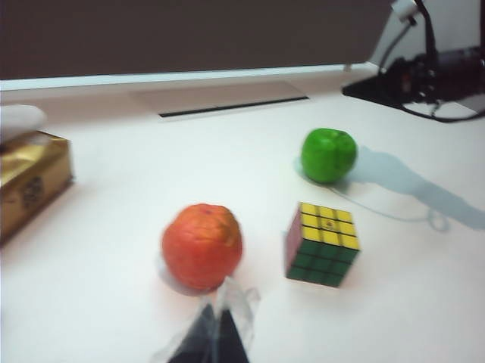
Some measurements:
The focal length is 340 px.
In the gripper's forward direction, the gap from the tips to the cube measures 191 millimetres.
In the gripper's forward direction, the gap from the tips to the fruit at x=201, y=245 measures 155 millimetres.
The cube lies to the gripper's right.
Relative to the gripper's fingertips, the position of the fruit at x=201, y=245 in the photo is higher.
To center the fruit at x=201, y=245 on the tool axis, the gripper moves 31 millimetres left and 101 millimetres down.
